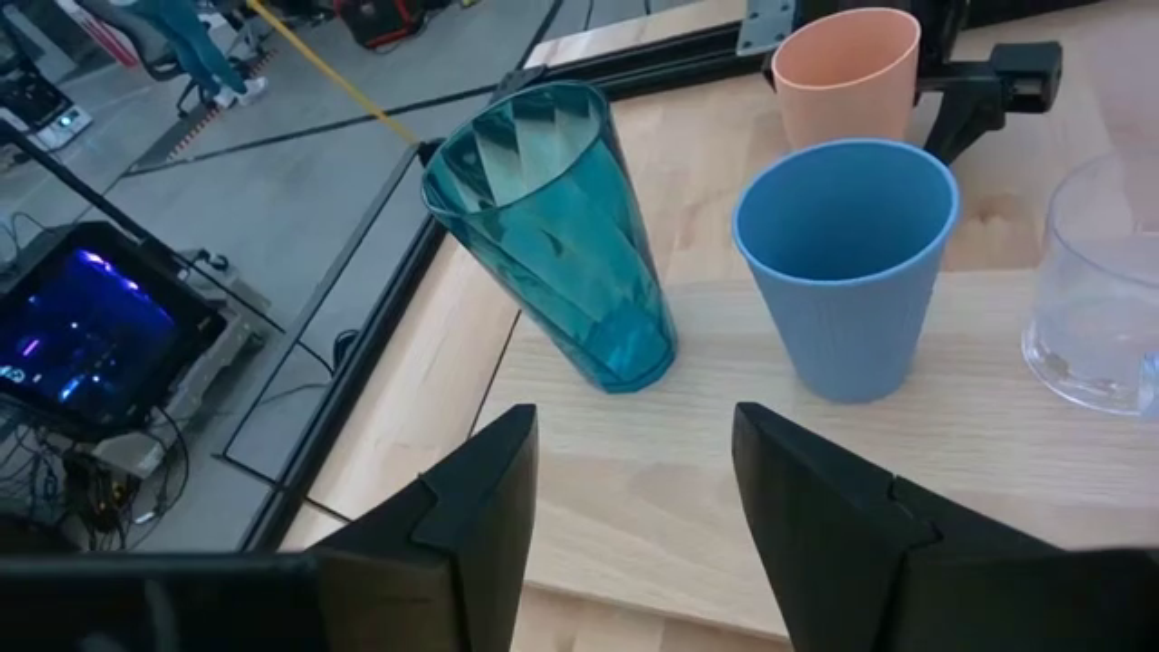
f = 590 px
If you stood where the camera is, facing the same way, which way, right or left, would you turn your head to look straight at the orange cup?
right

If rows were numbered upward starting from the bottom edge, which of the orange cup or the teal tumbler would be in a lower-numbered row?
the teal tumbler

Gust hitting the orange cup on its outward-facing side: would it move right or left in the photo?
left

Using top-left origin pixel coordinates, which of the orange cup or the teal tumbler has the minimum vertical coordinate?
the orange cup

